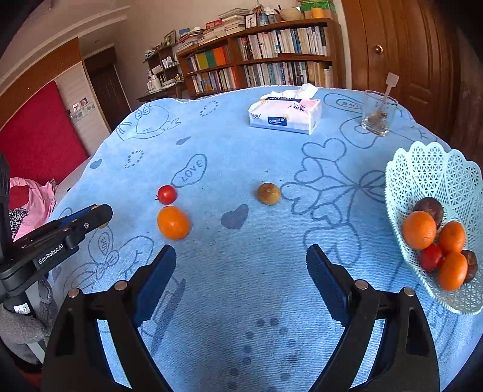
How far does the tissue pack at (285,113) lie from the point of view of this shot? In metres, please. ~0.295 metres
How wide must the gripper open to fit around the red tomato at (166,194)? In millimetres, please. ~29 millimetres
